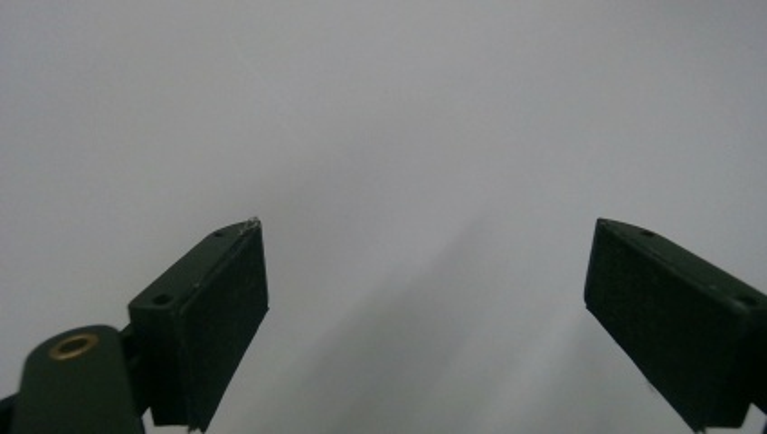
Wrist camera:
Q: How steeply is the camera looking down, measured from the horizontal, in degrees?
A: 59°
